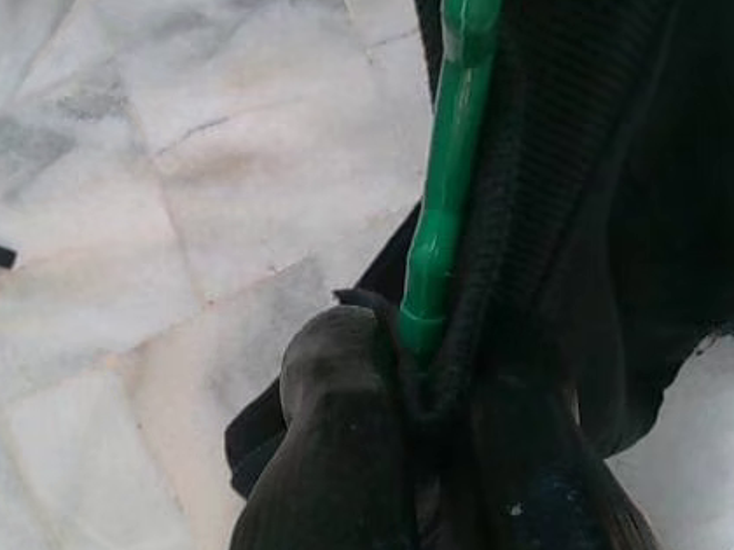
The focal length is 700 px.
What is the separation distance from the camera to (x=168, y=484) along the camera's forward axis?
28.68 inches

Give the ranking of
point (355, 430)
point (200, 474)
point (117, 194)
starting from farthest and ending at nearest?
point (117, 194)
point (200, 474)
point (355, 430)

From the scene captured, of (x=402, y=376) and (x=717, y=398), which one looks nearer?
(x=402, y=376)

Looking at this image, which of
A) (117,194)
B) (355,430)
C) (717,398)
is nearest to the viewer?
(355,430)

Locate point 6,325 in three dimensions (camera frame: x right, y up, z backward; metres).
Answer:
(-0.425, -0.060, -0.817)

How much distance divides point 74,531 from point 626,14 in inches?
31.75

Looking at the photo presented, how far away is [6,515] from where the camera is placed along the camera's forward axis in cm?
75.5

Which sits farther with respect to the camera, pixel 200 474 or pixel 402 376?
pixel 200 474

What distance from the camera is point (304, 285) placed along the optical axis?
76.0 cm

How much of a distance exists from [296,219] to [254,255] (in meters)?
0.062

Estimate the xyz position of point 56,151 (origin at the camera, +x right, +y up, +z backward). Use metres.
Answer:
(-0.382, 0.152, -0.870)

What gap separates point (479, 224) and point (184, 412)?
0.721 m

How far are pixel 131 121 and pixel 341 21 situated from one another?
278 mm

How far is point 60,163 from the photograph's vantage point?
0.864 meters

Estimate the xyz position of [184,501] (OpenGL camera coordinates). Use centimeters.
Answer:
(-19.2, -23.9, -72.0)

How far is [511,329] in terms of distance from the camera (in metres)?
0.077

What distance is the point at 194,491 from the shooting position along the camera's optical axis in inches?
28.37

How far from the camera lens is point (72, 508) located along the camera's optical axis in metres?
0.742

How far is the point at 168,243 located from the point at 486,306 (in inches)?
30.22

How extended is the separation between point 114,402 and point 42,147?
342 millimetres

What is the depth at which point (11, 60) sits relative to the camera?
920 millimetres

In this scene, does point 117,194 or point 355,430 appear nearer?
point 355,430

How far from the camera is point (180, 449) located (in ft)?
2.415
